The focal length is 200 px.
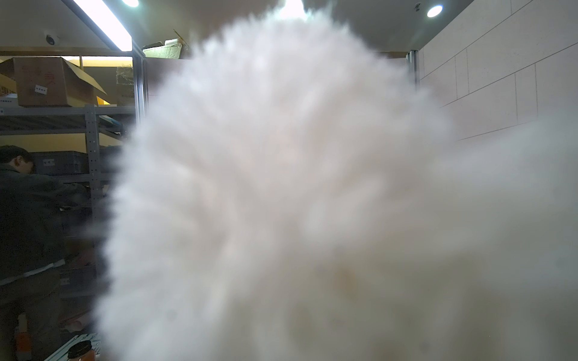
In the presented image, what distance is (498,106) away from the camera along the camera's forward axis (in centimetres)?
55.2

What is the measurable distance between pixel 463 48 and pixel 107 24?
105.7cm

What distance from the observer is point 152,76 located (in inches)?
29.29

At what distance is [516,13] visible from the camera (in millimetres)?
515

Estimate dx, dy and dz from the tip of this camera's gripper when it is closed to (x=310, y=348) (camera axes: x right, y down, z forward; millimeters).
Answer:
(10, -11, -38)

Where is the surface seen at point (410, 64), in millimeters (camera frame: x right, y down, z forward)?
(536, -496, 821)

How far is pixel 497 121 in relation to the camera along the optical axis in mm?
553

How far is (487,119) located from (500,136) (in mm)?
60

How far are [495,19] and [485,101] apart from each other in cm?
20.0

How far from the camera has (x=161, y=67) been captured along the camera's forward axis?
29.44 inches

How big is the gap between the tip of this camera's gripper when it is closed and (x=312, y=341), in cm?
4.1

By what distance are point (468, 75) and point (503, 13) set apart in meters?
0.137

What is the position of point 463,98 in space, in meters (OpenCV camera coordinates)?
(0.585, -0.284, 0.639)

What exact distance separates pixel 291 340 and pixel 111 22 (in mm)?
841

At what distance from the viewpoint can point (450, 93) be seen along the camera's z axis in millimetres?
683

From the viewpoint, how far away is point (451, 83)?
676 mm

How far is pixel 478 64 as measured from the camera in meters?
0.598

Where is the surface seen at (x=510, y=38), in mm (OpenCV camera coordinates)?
(597, -378, 525)

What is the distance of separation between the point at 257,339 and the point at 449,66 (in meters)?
0.965

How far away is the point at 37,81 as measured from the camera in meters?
1.632
